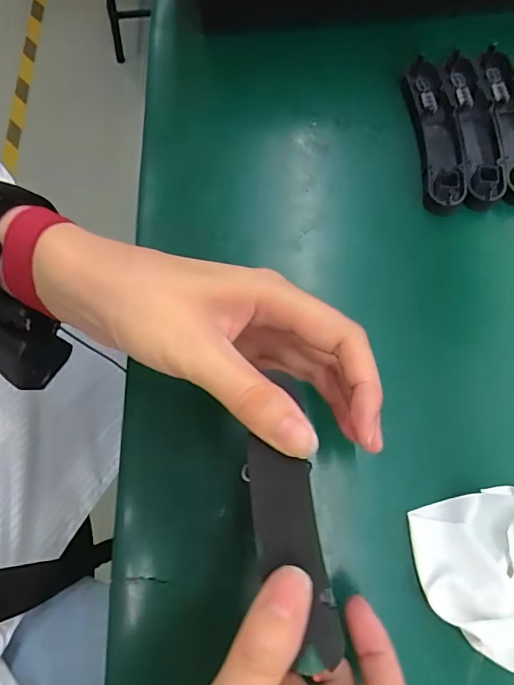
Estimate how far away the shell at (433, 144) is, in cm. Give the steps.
Opposite edges: (419, 56), (449, 213)
Physical size ≈ 11.3 cm
Size in pixels = √((449 − 419)² + (213 − 56)²) = 160 px
Focal length ≈ 470 px
Distance = focal length × physical size / size in pixels = 470 × 11.3 / 160 = 33.2 cm
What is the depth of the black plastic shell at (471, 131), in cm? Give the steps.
Opposite edges: (459, 52), (486, 210)
Physical size ≈ 11.3 cm
Size in pixels = √((486 − 459)² + (210 − 52)²) = 160 px
Distance = focal length × physical size / size in pixels = 470 × 11.3 / 160 = 33.2 cm
